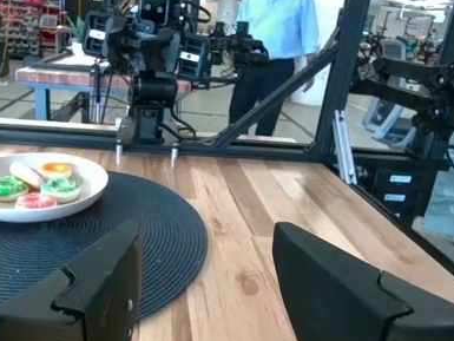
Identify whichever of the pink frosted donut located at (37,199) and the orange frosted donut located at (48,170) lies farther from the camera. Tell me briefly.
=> The orange frosted donut is the more distant one.
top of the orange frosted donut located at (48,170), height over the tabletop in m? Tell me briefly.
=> Its top is 0.028 meters up.
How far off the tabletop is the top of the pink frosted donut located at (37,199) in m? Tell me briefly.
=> Its top is 0.025 meters up.
